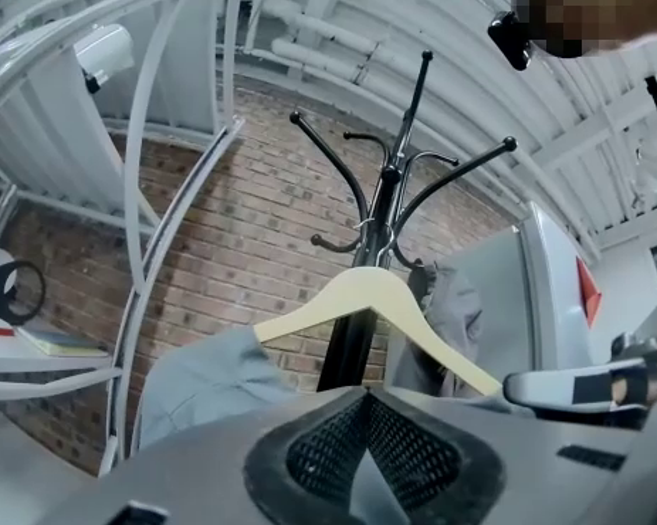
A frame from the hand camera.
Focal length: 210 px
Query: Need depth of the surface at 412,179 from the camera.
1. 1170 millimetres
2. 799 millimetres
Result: 1.
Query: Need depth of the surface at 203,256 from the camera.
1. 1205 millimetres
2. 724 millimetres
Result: 2.
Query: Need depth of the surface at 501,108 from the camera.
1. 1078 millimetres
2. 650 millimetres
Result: 1.
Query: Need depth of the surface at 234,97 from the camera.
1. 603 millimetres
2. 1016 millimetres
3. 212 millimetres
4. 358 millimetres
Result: 2.
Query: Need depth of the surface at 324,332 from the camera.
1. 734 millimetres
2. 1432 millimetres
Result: 1.
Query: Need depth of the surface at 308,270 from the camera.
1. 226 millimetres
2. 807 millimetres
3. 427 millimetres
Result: 2.
